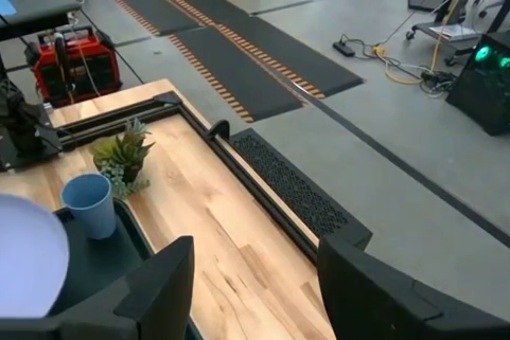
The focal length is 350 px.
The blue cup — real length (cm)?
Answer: 11.3
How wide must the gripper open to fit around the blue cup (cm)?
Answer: 6.9
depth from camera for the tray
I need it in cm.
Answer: 61.1
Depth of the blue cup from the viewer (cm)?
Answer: 62.0
